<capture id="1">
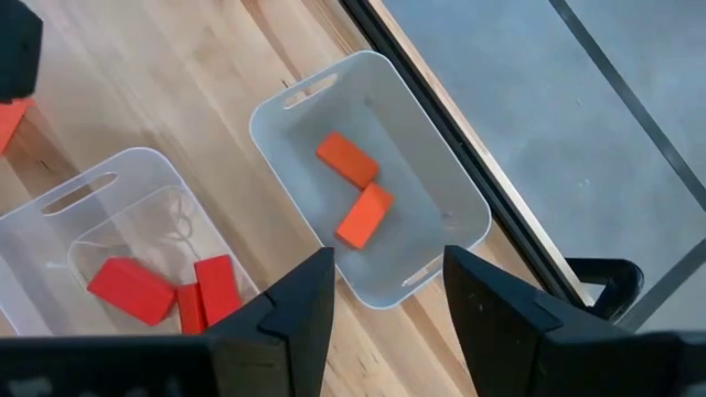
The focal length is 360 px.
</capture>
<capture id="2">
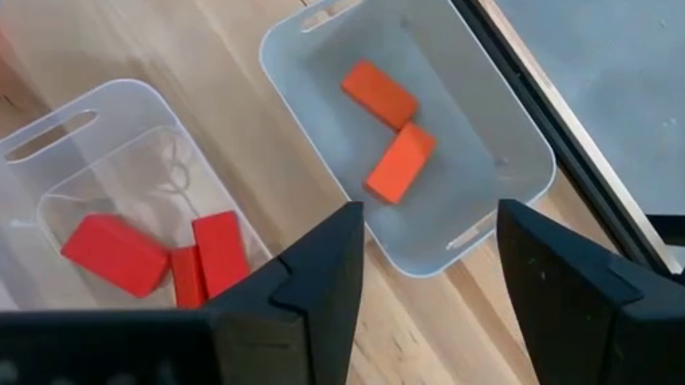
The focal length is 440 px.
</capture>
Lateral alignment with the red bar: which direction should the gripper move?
Left
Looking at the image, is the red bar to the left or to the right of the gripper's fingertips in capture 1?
Left
